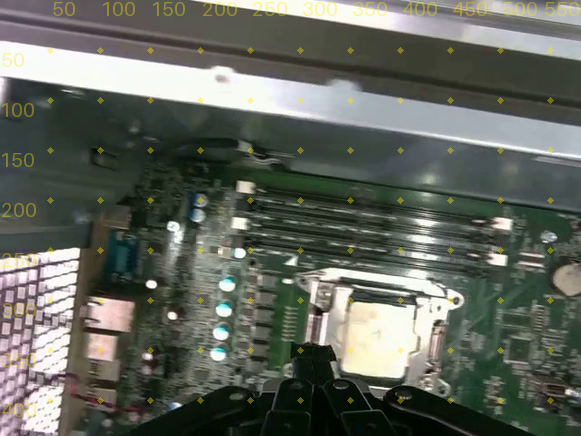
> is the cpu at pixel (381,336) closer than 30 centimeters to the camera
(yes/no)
yes
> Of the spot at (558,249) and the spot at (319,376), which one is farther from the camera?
I'd go with the spot at (558,249).
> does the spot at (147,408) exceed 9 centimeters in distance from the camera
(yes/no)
yes
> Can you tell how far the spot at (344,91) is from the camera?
6.9 centimeters, roughly.
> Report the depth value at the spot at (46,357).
The camera is 16.4 centimeters from the spot at (46,357).
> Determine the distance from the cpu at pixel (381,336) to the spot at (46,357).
17.5 centimeters or so.
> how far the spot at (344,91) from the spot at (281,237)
About 15.5 centimeters, straight-line.
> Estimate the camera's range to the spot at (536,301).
It's 22.4 centimeters away.
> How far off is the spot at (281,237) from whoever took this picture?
Its depth is about 21.9 centimeters.
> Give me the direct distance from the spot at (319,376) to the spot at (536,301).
roughly 17.7 centimeters
